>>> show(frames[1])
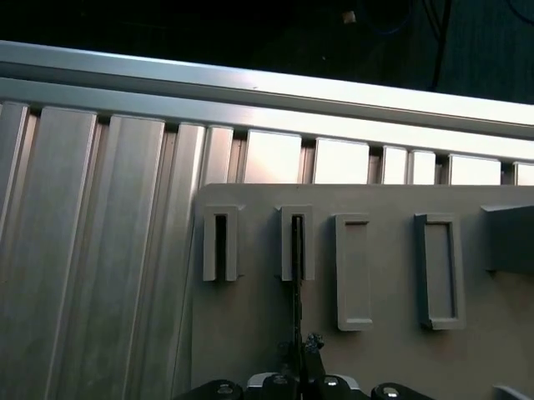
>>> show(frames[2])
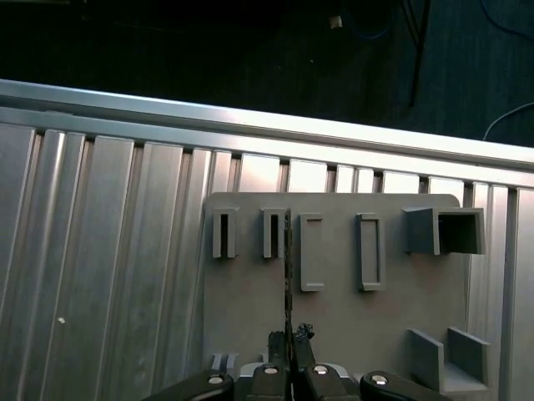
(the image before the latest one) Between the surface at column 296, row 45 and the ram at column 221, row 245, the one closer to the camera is the ram at column 221, row 245.
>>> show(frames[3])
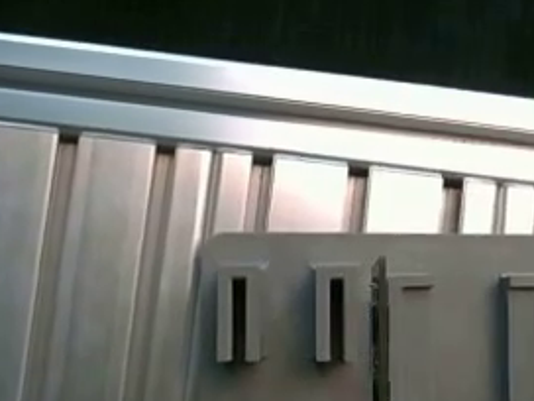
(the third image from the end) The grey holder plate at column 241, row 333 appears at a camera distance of 7 inches.
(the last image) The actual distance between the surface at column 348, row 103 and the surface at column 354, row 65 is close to 33 inches.
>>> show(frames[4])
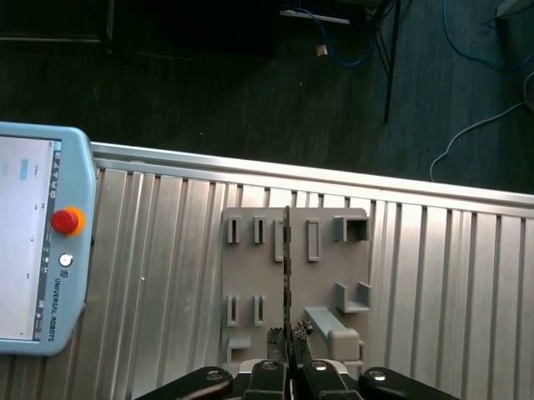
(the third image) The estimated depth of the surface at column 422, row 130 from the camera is 13 inches.
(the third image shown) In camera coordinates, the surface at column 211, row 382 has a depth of 12 inches.
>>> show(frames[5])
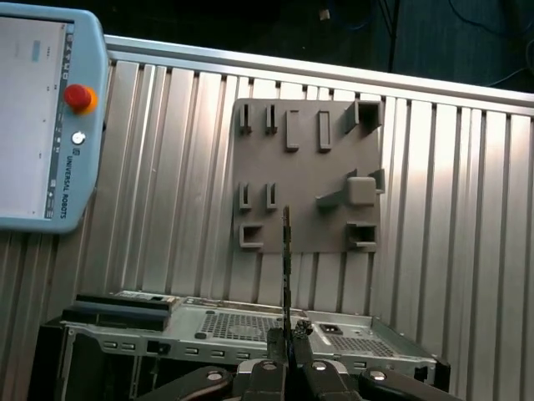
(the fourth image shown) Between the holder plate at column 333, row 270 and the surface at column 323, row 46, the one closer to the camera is the holder plate at column 333, row 270.
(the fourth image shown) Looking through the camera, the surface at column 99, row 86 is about 51 inches away.
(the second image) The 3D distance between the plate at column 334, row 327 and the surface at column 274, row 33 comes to 44 inches.
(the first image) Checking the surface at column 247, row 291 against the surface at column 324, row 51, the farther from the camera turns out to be the surface at column 324, row 51.
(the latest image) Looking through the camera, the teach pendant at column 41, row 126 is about 17 inches away.
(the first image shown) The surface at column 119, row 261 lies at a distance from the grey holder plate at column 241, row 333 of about 3 inches.
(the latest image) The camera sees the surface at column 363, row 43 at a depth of 53 inches.
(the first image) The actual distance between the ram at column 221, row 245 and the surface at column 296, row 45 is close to 40 inches.
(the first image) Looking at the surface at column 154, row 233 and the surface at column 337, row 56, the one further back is the surface at column 337, row 56.
